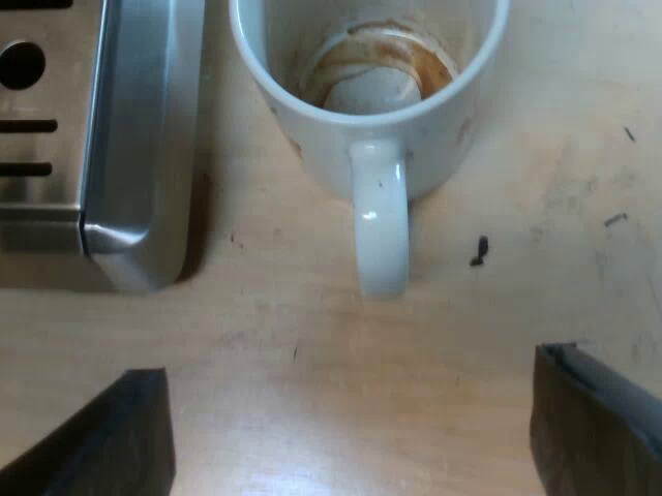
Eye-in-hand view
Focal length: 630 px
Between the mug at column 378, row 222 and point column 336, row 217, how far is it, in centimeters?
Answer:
About 8.5 cm.
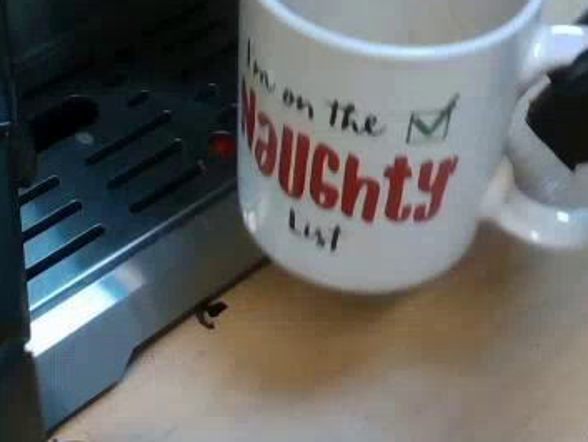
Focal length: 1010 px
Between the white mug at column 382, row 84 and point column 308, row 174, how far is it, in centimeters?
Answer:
About 4.4 cm.
